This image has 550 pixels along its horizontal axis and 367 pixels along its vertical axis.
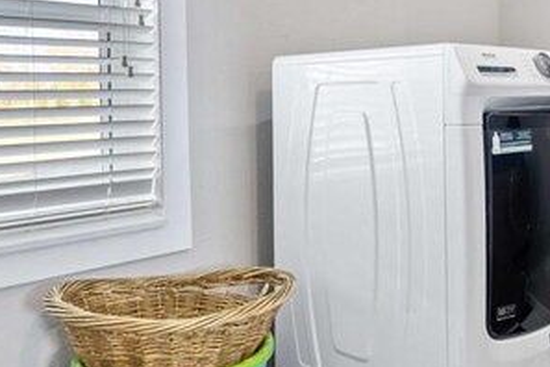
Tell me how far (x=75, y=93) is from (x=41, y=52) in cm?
13

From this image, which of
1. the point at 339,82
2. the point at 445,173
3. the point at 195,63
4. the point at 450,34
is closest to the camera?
the point at 445,173

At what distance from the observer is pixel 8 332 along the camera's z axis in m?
1.62

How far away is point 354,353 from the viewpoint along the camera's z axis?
162cm

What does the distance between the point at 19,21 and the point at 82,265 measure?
2.13 ft

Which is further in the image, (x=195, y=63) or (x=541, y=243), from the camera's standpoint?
(x=195, y=63)

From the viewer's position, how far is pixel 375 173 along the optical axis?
149cm

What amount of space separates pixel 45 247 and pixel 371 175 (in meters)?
0.84

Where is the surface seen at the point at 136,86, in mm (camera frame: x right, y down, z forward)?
(-387, -285, 1759)

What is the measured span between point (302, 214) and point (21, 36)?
0.87 metres

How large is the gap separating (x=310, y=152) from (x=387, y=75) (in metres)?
0.37

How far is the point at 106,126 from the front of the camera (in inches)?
67.7

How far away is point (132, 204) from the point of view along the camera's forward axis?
178cm

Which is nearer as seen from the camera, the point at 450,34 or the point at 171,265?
the point at 171,265

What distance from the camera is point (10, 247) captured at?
1.57m

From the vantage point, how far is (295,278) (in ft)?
5.56

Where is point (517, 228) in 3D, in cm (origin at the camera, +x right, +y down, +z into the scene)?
(60, 11, 140)

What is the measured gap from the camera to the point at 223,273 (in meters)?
1.69

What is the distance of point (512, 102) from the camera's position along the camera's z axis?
1.35 meters

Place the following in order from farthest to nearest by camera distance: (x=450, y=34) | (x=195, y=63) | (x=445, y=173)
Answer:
1. (x=450, y=34)
2. (x=195, y=63)
3. (x=445, y=173)

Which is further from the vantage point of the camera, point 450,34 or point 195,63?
point 450,34

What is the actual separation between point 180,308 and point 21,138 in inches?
23.8

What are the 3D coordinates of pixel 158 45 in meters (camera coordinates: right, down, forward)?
(-0.33, -0.41, 1.78)
